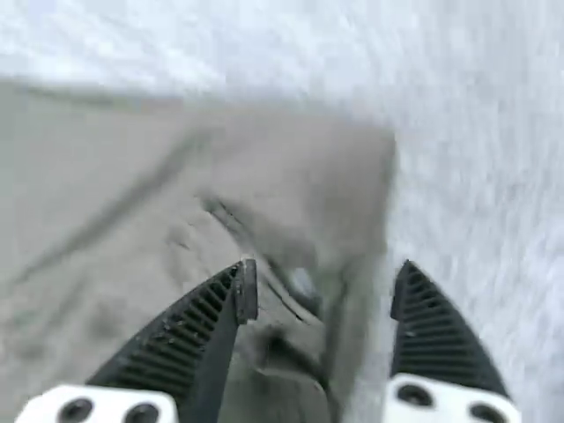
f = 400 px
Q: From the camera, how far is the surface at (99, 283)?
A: 8.0in
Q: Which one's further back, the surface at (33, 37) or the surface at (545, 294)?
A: the surface at (545, 294)
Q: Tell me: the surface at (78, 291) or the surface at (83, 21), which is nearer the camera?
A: the surface at (83, 21)
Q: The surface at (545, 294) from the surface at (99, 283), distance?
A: 9.4in
